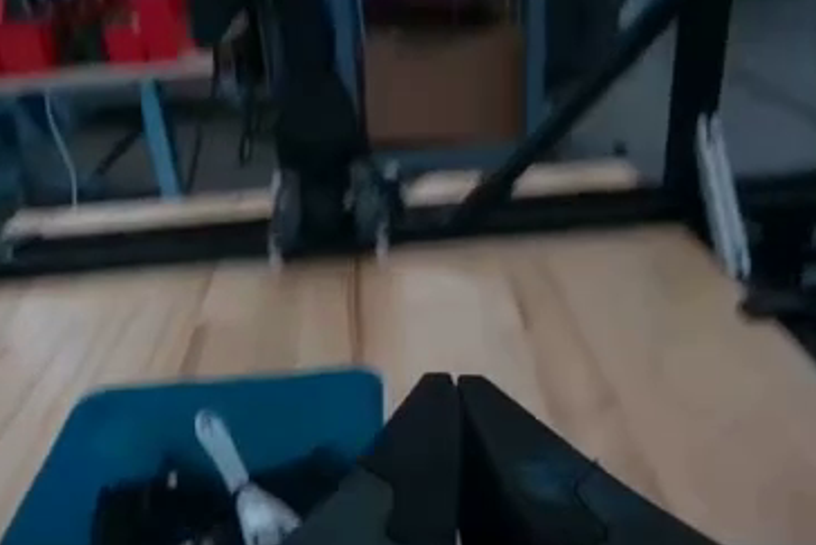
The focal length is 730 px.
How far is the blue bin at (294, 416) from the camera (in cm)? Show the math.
Actual span: about 19.7 cm
Edge pixels: (31, 487), (379, 381)
Span in the image = sqrt((379 - 31)^2 + (487 - 381)^2) = 364 px
Distance = focal length * actual span / span in the image = 730 * 19.7 / 364 = 39.5 cm
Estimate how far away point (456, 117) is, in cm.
243.4
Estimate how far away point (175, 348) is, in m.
0.615
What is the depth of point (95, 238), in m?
0.794
